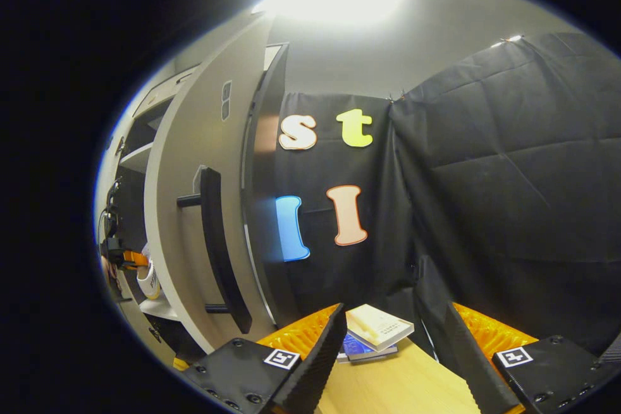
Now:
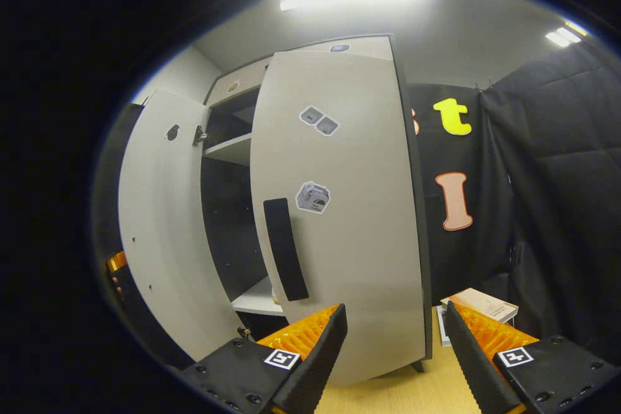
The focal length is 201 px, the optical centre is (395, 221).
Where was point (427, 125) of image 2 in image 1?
[325, 136]
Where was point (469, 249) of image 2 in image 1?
[367, 264]
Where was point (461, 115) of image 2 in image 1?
[364, 126]
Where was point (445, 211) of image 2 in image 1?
[336, 226]
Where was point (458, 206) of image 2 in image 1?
[350, 220]
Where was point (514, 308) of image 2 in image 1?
[408, 325]
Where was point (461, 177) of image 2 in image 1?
[354, 190]
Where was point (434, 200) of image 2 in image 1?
[322, 215]
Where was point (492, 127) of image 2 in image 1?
[395, 138]
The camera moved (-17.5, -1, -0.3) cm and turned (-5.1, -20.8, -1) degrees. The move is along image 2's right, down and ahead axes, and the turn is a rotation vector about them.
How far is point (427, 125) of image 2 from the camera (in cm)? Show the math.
Same point in image 1: (325, 136)
Lens distortion: too large to triangulate
Depth ≈ 89.7 cm
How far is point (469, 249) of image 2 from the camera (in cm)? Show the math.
Same point in image 1: (367, 264)
Lens distortion: too large to triangulate
Depth ≈ 96.6 cm
